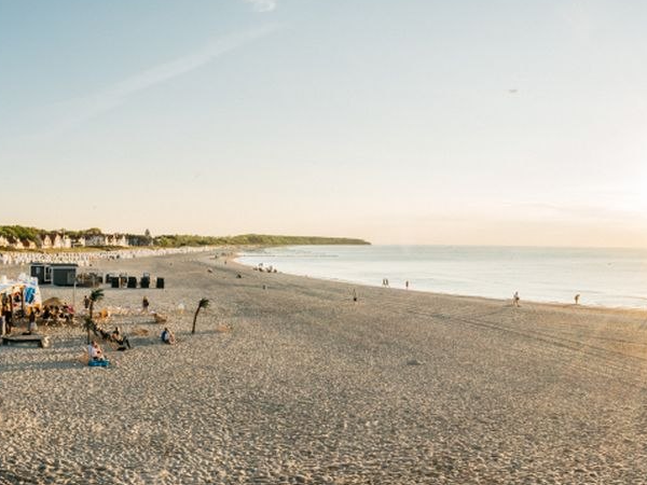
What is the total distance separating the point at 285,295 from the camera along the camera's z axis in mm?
42848

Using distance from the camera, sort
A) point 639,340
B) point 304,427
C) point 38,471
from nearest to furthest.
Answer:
point 38,471
point 304,427
point 639,340

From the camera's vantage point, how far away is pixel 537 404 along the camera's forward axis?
1477 cm

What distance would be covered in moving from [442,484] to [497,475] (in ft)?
3.54

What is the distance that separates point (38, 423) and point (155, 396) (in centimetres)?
295

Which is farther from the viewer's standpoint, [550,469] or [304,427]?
[304,427]

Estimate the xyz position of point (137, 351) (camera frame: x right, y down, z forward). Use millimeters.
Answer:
(-6187, 3651, 20469)

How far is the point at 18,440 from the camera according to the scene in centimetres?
1143

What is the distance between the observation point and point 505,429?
12.8m

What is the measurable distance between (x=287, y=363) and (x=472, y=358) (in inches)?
250

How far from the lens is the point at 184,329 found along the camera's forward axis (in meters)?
25.6

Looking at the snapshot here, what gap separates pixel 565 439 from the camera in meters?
12.2

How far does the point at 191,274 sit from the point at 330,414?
53.1 m

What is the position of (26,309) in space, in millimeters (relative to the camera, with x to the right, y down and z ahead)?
(-12394, 2825, 25644)

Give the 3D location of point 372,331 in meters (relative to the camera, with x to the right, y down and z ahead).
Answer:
(2.13, 3.87, 26.63)

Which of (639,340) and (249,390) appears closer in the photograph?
(249,390)

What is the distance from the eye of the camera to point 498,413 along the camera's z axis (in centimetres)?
1397

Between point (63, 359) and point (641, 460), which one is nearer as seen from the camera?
point (641, 460)

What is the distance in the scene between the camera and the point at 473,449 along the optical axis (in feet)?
37.8

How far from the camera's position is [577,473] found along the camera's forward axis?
34.2 ft

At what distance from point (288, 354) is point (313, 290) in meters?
28.1

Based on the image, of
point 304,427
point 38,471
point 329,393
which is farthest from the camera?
point 329,393

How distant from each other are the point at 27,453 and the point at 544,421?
10.3 m
